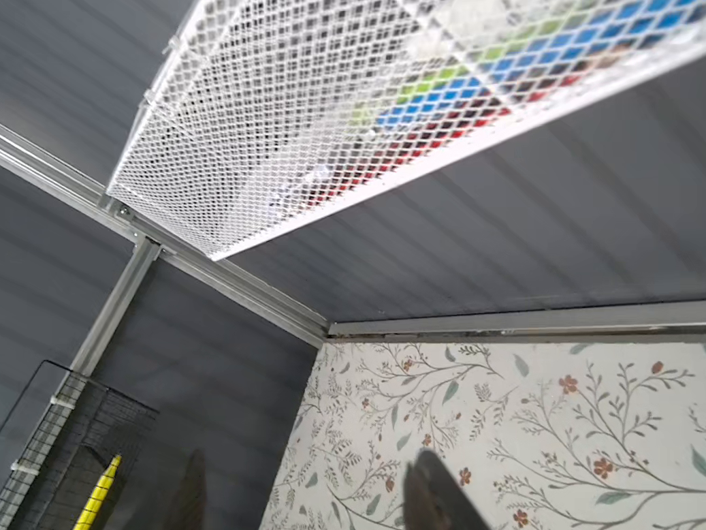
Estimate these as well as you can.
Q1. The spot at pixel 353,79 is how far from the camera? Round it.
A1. 26 centimetres.

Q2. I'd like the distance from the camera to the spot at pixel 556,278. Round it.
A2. 51 centimetres.

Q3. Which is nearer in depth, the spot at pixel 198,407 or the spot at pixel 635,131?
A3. The spot at pixel 635,131.

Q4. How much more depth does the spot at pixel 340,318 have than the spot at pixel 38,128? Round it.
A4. 30 centimetres.

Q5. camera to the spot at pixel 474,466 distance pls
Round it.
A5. 53 centimetres.

